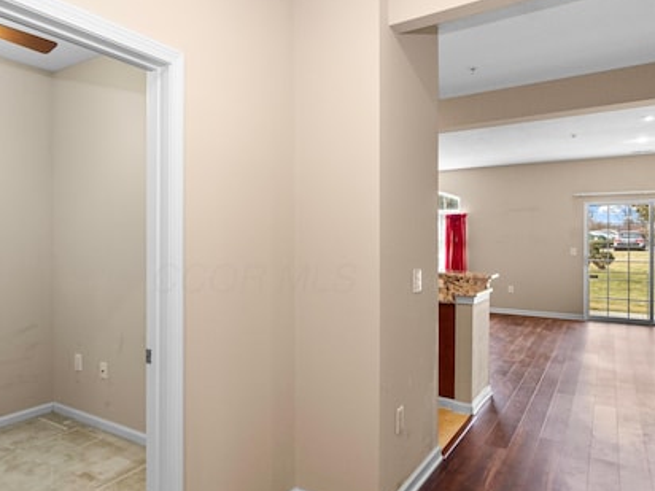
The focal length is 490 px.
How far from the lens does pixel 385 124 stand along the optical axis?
238cm

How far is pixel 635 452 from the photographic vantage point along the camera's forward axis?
3447 millimetres

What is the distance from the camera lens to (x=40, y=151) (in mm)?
3466

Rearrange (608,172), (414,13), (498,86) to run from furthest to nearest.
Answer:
(608,172)
(498,86)
(414,13)

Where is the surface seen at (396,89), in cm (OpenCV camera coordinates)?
(32, -75, 252)

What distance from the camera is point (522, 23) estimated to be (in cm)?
343

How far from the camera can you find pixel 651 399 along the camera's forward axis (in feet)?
15.3

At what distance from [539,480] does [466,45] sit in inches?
113

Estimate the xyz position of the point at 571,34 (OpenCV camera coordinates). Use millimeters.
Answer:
(1563, -1373, 3622)

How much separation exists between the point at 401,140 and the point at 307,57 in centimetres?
62

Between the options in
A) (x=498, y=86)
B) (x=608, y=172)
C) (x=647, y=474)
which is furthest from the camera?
(x=608, y=172)

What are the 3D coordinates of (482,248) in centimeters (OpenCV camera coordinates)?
(286, 9, 991)

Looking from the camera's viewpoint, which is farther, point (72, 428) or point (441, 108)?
point (441, 108)

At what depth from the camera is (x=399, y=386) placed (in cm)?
256

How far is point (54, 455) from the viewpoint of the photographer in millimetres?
2832

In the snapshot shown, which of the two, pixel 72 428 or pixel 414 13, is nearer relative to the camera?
pixel 414 13

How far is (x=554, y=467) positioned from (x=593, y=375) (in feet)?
8.64

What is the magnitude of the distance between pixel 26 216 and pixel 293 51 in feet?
7.58

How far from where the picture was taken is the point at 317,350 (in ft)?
8.09

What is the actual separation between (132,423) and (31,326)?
3.61 ft

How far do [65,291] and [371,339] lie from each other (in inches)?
96.2

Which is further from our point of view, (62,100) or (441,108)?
(441,108)

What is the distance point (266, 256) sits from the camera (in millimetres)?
2317
